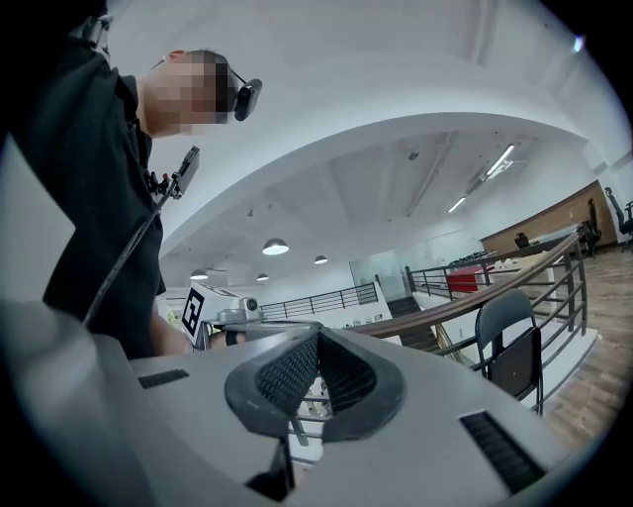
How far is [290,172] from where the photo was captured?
44.34 inches

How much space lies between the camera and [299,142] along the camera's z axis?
3.021 feet

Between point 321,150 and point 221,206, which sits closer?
point 321,150

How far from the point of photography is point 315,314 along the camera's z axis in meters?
6.802

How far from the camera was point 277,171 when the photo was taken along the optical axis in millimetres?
1089

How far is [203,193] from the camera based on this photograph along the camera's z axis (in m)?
1.219

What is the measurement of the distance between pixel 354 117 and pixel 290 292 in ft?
24.512

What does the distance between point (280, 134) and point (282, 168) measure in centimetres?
28.3

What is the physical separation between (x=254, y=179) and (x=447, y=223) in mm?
7767

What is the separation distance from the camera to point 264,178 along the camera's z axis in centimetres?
112.1

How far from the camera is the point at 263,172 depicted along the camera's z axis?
3.471ft

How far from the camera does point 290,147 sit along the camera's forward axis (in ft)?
3.080

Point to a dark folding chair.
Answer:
(508, 342)

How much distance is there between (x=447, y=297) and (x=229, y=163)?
4957 mm

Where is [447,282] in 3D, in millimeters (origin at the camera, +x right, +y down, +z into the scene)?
(3073, 659, 2888)

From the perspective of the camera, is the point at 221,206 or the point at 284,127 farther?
the point at 221,206

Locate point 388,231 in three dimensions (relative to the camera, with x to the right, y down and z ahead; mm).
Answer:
(3101, -1058, 6264)
